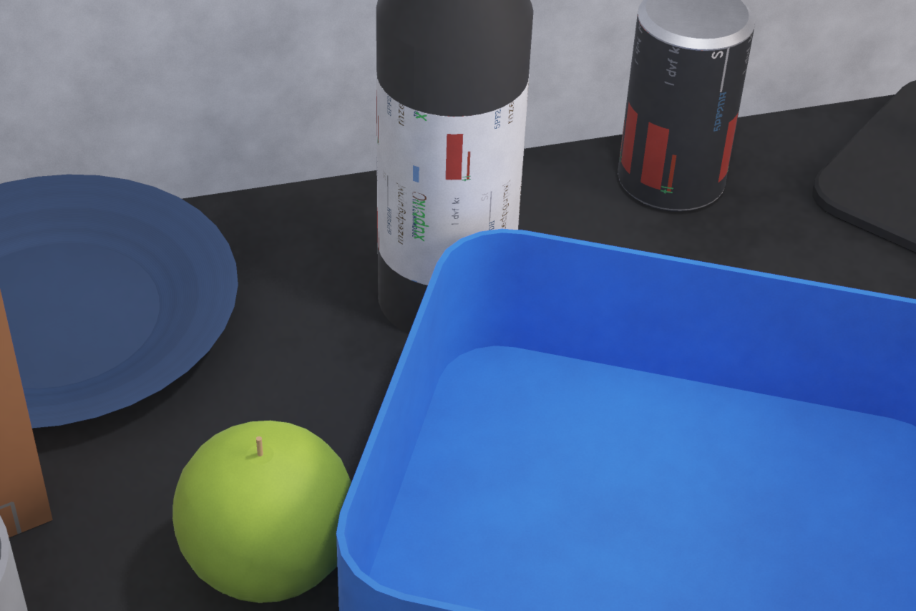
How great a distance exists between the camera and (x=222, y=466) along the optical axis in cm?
68.0

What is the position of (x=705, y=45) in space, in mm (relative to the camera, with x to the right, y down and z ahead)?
(136, -143, 855)

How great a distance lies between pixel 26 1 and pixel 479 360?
45.1 centimetres

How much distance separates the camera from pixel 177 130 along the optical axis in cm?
116.7

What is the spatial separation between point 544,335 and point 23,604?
1.012 feet

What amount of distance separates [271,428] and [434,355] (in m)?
0.123

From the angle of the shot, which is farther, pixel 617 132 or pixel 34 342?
pixel 617 132

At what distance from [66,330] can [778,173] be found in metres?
0.441

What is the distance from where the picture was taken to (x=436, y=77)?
0.733 m

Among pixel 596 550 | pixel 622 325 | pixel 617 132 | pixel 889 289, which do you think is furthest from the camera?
pixel 617 132

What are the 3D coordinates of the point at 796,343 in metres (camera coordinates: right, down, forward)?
(0.173, 0.020, 0.793)

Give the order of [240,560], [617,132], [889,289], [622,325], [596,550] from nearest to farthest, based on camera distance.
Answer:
[240,560], [596,550], [622,325], [889,289], [617,132]

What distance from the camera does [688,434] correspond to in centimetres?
79.9

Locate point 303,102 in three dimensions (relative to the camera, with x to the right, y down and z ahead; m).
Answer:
(-0.118, -0.154, 1.182)

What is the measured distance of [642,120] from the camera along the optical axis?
903 millimetres

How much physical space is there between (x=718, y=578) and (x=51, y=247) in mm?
420

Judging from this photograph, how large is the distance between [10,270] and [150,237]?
3.14 inches

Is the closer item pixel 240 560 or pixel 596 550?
pixel 240 560

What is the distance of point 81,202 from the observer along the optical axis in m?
0.905

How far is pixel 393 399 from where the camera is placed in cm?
70.5

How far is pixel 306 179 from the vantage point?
1.231 metres

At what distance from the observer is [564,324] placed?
823 mm

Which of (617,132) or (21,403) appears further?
(617,132)
